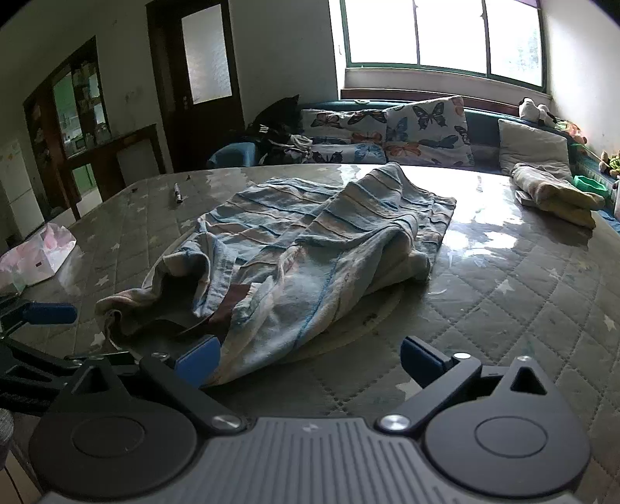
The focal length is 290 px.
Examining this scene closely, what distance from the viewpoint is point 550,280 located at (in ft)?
0.762

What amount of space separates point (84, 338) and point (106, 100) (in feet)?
10.823

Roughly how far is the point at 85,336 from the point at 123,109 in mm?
3073

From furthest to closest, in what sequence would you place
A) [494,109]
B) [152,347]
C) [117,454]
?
[494,109] > [152,347] > [117,454]

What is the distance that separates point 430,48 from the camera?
1.876 metres

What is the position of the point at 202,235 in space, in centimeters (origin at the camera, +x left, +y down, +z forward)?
(12.9, -4.1, 32.5)

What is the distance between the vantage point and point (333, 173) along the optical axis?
0.536 m

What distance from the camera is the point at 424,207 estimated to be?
1.236 ft

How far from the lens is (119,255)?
0.363 meters

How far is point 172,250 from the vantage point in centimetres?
35.7

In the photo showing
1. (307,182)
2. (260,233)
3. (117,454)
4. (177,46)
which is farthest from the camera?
(177,46)

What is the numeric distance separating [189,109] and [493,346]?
293.3 centimetres

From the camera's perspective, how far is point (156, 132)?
7.405 feet

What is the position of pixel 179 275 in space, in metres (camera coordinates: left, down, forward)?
(0.111, 0.005, 0.228)

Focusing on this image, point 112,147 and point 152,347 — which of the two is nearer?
point 152,347

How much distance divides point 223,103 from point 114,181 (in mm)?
1622

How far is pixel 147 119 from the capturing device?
7.169 feet

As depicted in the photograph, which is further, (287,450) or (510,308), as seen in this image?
(510,308)

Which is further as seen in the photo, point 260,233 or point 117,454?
point 260,233

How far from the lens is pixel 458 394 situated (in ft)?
0.223

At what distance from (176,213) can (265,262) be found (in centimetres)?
28.1

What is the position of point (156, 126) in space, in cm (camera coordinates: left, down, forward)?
(146.9, -136.8, 222.4)

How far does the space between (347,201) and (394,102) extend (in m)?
1.851
